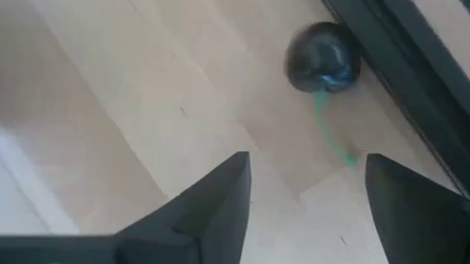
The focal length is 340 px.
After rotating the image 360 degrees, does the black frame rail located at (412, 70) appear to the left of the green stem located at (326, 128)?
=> no
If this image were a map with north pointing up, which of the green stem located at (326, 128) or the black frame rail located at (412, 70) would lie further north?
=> the black frame rail
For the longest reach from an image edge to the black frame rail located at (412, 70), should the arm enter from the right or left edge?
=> left
